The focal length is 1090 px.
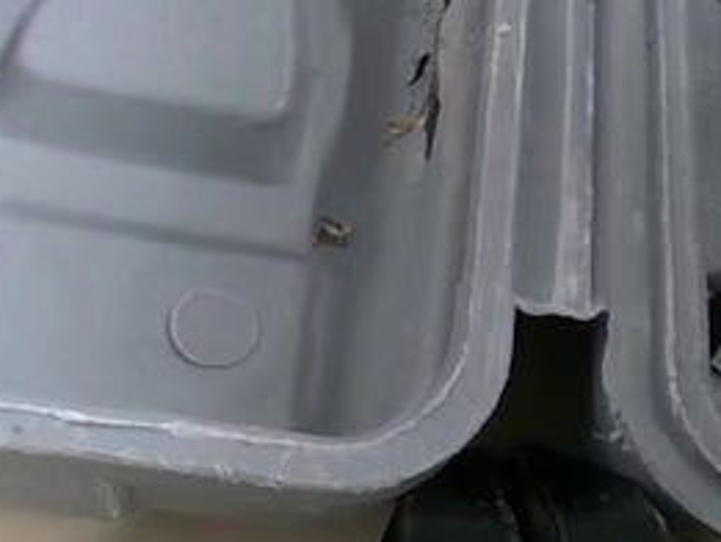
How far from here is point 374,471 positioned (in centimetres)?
7.5

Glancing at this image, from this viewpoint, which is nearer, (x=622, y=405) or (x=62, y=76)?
(x=622, y=405)

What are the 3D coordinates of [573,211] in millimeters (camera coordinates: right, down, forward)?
(18, -5, 90)

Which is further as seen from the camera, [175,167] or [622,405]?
[175,167]

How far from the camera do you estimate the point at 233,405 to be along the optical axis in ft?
0.30

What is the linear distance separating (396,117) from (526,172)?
18 mm

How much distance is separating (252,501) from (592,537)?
25mm

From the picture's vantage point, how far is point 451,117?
3.87 inches

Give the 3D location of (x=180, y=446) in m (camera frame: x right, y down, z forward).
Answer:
(-0.012, 0.012, 0.075)

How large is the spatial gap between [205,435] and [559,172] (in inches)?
1.49

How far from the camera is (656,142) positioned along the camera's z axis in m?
0.09

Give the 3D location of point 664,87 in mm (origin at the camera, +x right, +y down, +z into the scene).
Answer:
(26, -16, 95)

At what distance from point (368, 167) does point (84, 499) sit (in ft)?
0.13

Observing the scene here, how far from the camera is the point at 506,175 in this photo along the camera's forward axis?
0.299 ft

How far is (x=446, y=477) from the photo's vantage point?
8.2 centimetres

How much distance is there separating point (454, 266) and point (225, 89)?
0.03m

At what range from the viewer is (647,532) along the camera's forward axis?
7.4 centimetres

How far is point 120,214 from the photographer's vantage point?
3.95 inches

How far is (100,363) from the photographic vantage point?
93mm
